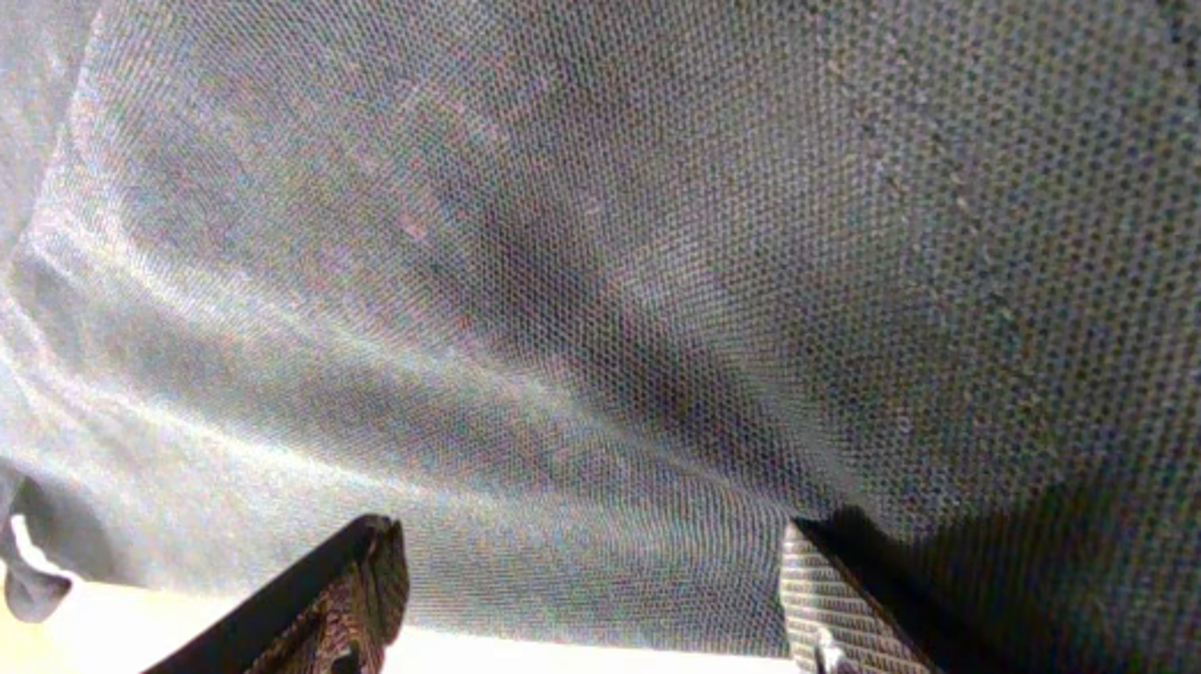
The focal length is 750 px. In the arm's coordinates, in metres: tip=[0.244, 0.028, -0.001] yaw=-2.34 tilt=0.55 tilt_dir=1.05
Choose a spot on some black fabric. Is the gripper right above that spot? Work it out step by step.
Black fabric: at (643, 210)
Where the gripper would land: (642, 488)
Offset right in the image ≈ -0.002 m
Offset up in the image ≈ 0.042 m
Image right, in the arm's axes = (cos(yaw), sin(yaw)) = (cos(-2.34), sin(-2.34)) = (-0.696, -0.718)
Image up, in the arm's axes = (-sin(yaw), cos(yaw)) = (0.718, -0.696)
Move = offset right × image right + offset up × image up = -0.002 × (-0.696, -0.718) + 0.042 × (0.718, -0.696) = (0.032, -0.028) m
Goal = tip + move = (0.244, 0.028) + (0.032, -0.028) = (0.276, 0.000) m
Length of the move = √(0.032² + (-0.028)²) = 0.043 m
Lined up (within 0.02 m)? 0.043 ≥ 0.02, so no
